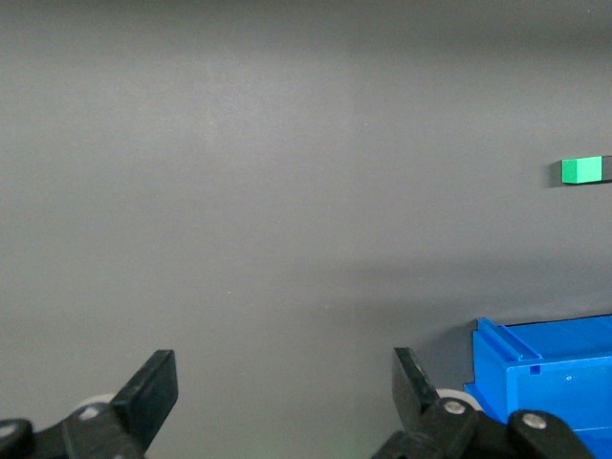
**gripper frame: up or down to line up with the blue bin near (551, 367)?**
down

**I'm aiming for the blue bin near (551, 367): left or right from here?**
right

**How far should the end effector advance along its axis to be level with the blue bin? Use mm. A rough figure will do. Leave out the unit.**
286

